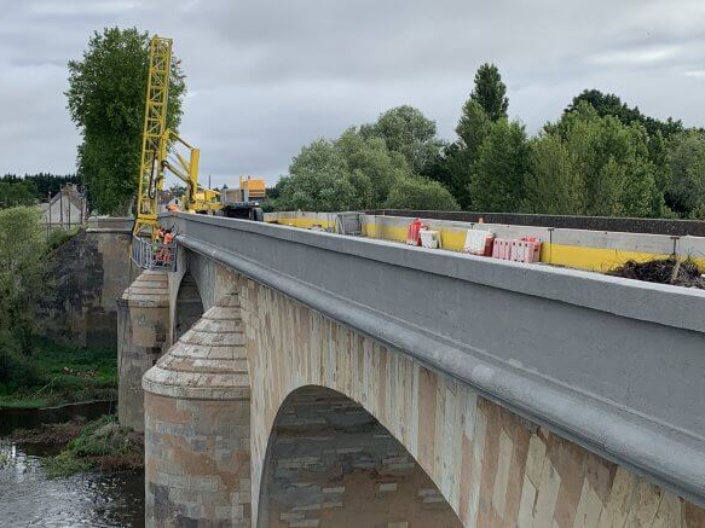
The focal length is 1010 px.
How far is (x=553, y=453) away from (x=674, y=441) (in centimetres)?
107

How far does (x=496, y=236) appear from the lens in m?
11.6

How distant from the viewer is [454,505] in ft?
18.7

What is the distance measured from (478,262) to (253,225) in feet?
25.9

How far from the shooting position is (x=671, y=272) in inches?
252

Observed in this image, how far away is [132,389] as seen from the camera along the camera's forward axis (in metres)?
32.1

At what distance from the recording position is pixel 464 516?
5595 millimetres

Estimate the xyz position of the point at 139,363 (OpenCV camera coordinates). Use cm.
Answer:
(-672, 313, 3172)

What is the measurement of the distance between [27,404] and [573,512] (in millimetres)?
37267

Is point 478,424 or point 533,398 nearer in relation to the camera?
point 533,398

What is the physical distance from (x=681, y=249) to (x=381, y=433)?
713 centimetres

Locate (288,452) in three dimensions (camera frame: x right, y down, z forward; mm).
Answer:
(-866, 2548, 13621)

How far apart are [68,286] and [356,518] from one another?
36.4 metres

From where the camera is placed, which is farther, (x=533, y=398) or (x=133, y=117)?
(x=133, y=117)

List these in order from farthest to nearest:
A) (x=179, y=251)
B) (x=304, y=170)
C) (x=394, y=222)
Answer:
(x=304, y=170)
(x=179, y=251)
(x=394, y=222)

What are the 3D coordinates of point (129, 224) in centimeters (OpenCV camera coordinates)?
(-1067, -191, 4814)

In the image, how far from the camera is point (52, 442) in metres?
32.6

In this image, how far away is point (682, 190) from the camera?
44861 millimetres

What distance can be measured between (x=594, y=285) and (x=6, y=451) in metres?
30.3

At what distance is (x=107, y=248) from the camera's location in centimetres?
4801

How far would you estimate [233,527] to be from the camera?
49.7 feet

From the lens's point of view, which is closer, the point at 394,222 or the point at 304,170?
the point at 394,222

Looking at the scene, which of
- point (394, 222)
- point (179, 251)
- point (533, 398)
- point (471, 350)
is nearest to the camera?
point (533, 398)
